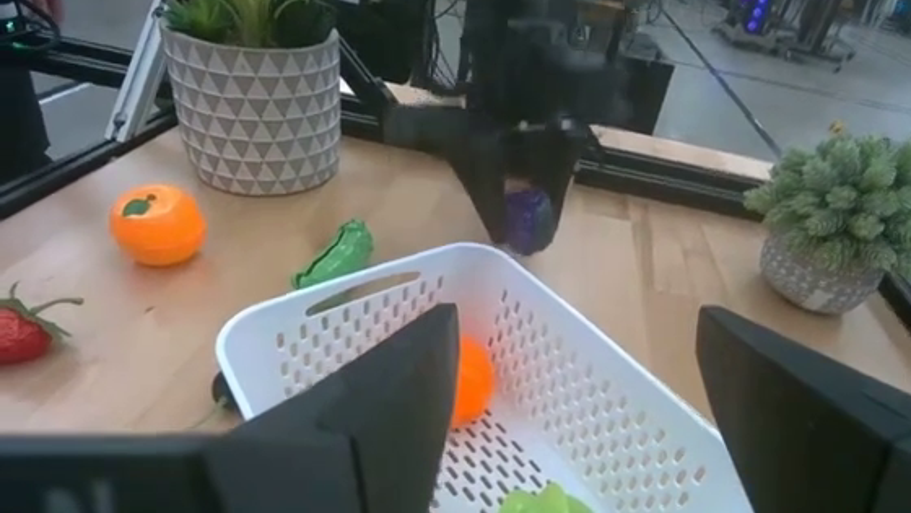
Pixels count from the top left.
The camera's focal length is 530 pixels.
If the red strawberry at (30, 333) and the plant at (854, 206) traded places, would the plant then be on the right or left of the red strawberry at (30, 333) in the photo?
left

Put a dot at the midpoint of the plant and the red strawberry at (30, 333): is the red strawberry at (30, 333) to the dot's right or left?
left

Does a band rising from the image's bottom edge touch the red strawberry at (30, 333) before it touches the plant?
yes

